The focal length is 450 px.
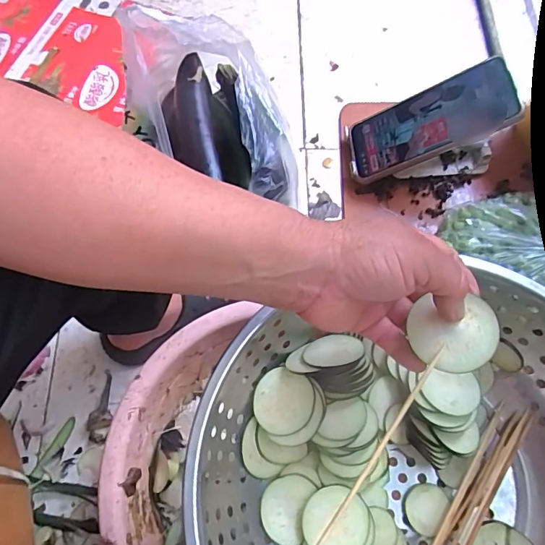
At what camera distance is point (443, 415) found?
14.30 inches

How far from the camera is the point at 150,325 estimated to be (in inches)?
20.79

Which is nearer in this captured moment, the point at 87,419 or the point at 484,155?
the point at 484,155

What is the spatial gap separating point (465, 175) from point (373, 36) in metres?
0.58

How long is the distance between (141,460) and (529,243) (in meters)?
0.48

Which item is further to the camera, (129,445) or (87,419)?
(87,419)

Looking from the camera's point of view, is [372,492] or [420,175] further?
[420,175]

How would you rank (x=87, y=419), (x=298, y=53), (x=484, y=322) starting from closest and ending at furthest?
(x=484, y=322) → (x=87, y=419) → (x=298, y=53)

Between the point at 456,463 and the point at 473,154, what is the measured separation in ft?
1.05

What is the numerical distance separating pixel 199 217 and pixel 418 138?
306 millimetres

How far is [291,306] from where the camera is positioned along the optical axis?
26.7 cm

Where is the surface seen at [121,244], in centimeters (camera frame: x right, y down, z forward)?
(-7.8, -1.4, 23.1)

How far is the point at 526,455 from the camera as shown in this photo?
0.39 meters

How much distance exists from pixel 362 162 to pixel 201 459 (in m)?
0.34

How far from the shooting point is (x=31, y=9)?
965 mm

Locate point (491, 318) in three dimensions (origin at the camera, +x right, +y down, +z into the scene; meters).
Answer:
(0.136, 0.028, 0.277)

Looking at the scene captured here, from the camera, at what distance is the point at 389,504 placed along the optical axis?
1.246 ft

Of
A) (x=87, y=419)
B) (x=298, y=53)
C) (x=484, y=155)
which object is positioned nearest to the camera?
(x=484, y=155)

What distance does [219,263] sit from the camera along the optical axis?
0.804 feet

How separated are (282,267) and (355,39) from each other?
84.9 centimetres

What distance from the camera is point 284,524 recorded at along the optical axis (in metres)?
0.37

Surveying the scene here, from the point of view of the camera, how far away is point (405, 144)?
0.46 metres

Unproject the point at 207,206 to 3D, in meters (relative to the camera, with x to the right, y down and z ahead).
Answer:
(-0.035, -0.035, 0.239)
